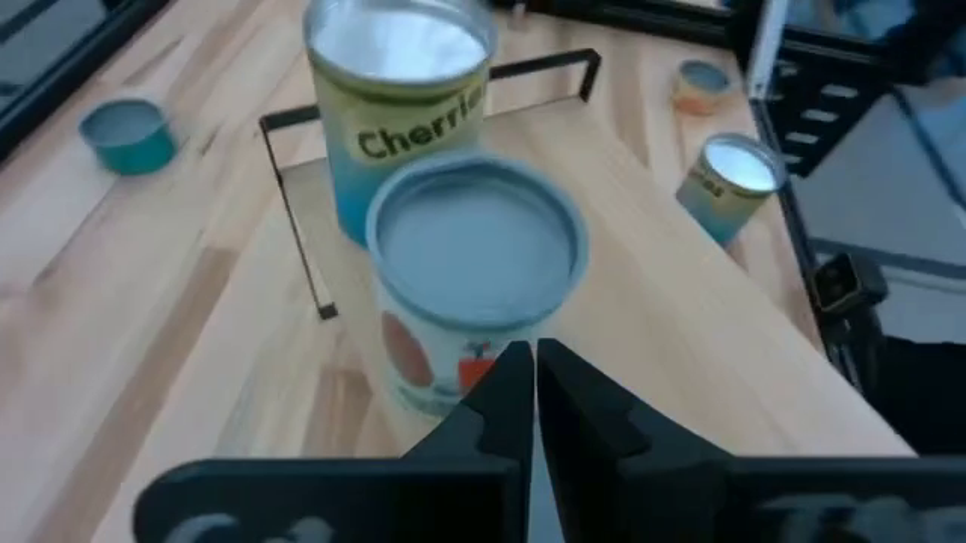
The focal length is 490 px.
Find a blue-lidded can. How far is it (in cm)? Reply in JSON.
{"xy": [400, 52], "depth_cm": 16.6}
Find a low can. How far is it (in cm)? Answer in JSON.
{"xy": [474, 227], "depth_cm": 15.1}
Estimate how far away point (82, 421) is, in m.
0.313
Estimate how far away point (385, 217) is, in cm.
14.2
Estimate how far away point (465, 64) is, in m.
0.168
